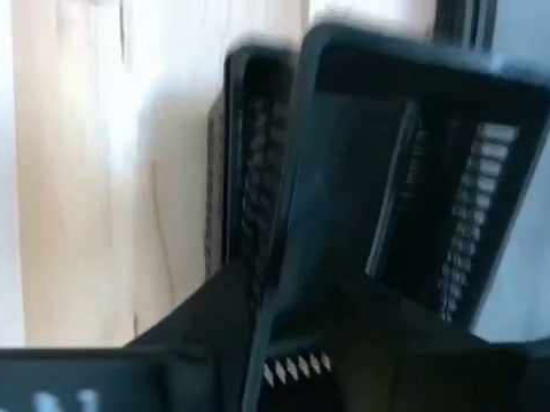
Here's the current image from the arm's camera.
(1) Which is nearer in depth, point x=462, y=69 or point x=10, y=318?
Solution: point x=462, y=69
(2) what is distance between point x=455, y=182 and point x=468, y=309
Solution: 4.3 cm
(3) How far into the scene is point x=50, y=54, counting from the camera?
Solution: 13.1 cm
